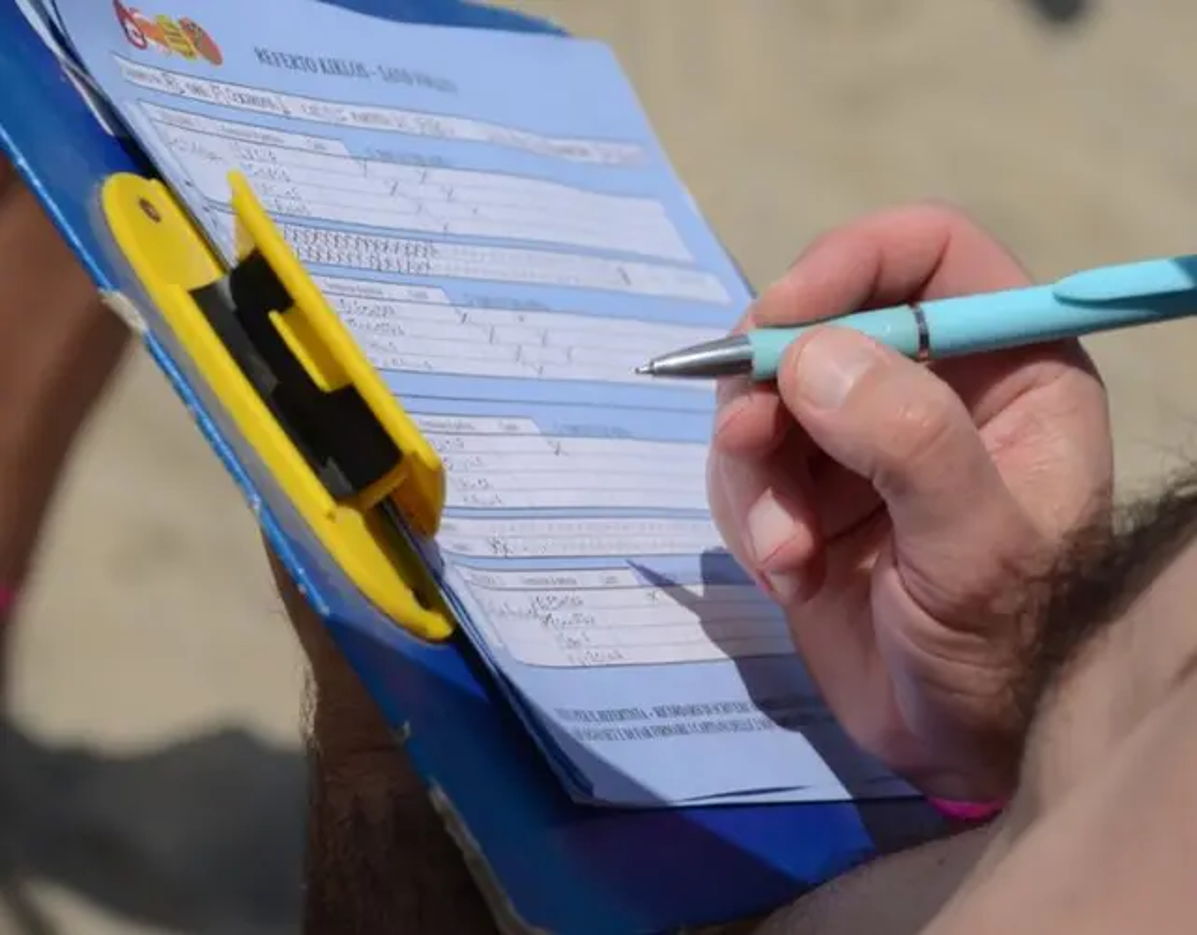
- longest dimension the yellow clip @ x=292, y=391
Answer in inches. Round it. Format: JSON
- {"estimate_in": 4}
